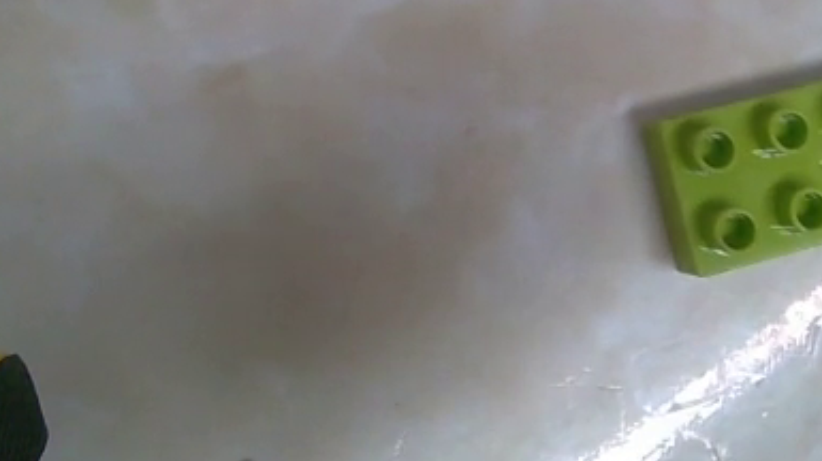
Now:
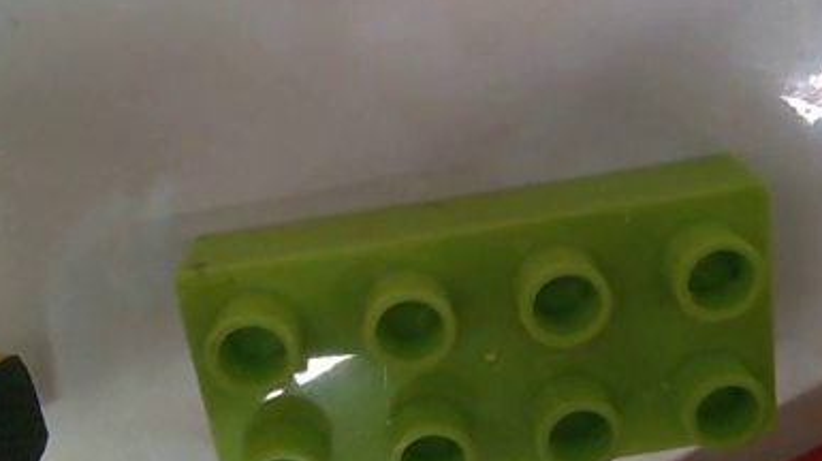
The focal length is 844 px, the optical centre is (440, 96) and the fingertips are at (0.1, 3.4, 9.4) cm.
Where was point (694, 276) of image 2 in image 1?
out of view
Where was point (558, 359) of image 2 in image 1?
out of view
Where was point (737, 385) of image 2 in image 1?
out of view
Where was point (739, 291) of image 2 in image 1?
out of view
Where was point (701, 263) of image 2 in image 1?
out of view
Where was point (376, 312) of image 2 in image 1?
[775, 123]
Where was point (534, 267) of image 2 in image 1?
out of view
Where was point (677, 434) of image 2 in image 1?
out of view
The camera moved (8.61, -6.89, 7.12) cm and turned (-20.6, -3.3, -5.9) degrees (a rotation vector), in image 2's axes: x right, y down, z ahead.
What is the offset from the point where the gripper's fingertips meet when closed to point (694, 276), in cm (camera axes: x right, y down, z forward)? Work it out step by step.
In image 1: out of view, so can't triangulate
Depth: about 9.1 cm
Right of the camera = (x - centre x) * depth / focal length = (694 - 440) * 9.1 / 844 = 2.7 cm
Down from the camera = (y - centre y) * depth / focal length = (276 - 96) * 9.1 / 844 = 1.9 cm
Offset = (right, down, depth) - fingertips = (2.7, 1.9, 9.1) - (0.1, 3.4, 9.4) = (2.6, -1.5, -0.3) cm
Between the fingers? maybe
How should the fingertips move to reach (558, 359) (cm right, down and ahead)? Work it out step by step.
In image 1: out of view, so can't triangulate
Depth: about 9.2 cm
Right of the camera = (x - centre x) * depth / focal length = (558 - 440) * 9.2 / 844 = 1.3 cm
Down from the camera = (y - centre y) * depth / focal length = (359 - 96) * 9.2 / 844 = 2.9 cm
Offset = (right, down, depth) - fingertips = (1.3, 2.9, 9.2) - (0.1, 3.4, 9.4) = (1.2, -0.5, -0.2) cm
Between the fingers? yes
